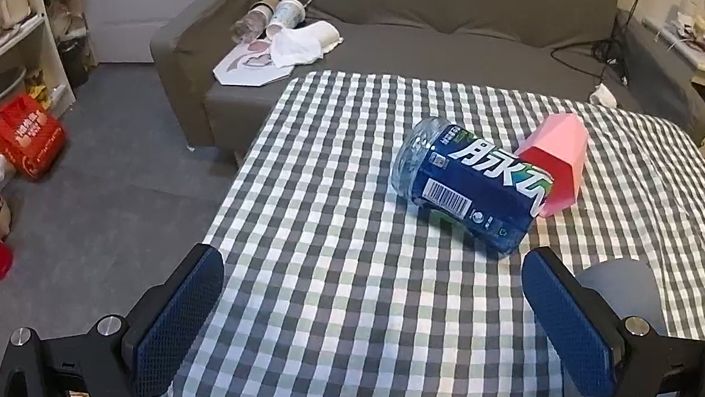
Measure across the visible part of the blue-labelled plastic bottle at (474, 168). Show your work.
Actual span ≈ 6.3 cm
Endpoints: (448, 217), (490, 141)
Span in pixels = sqrt((490 - 448)^2 + (217 - 141)^2) = 87 px
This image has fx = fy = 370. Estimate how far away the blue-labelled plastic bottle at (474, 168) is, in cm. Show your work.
Depth = focal length * actual span / span in pixels = 370 * 6.3 / 87 = 26.8 cm
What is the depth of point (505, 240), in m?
0.232
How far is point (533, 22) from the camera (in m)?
1.044
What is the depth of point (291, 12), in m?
0.994
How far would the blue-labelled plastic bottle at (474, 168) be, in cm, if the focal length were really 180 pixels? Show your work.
Depth = focal length * actual span / span in pixels = 180 * 6.3 / 87 = 13.0 cm
